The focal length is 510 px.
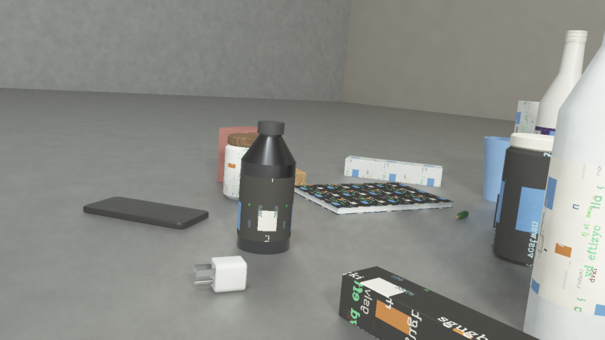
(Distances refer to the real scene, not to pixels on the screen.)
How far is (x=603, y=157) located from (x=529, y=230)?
24.1cm

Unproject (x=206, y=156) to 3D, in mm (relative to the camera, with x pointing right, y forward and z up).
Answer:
(-225, 1206, 31)

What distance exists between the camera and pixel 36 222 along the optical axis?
62.2cm

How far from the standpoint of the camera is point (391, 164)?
1.07 meters

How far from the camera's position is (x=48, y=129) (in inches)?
58.20

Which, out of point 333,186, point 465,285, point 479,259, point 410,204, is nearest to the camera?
point 465,285

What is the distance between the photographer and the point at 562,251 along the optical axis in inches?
15.24

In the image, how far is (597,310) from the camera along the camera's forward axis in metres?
0.38

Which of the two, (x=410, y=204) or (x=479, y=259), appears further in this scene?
(x=410, y=204)

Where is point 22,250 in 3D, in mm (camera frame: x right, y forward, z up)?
(-287, 527, -83)

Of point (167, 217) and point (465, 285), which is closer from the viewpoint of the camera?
point (465, 285)

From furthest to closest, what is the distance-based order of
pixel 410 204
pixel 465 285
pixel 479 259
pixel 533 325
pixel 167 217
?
pixel 410 204 > pixel 167 217 > pixel 479 259 > pixel 465 285 > pixel 533 325

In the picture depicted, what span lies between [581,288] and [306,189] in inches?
21.26

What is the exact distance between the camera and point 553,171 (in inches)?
15.72

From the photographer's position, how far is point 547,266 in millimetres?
400

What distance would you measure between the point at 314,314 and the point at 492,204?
1.965 feet

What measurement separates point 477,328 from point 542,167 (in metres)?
0.29

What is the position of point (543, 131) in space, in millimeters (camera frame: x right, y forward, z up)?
(380, 808, 61)

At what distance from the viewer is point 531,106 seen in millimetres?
971

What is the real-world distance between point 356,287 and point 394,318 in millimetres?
43

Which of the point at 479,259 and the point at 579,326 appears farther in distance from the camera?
the point at 479,259

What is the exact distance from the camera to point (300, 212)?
76.3 cm

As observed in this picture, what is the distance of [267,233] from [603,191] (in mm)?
328
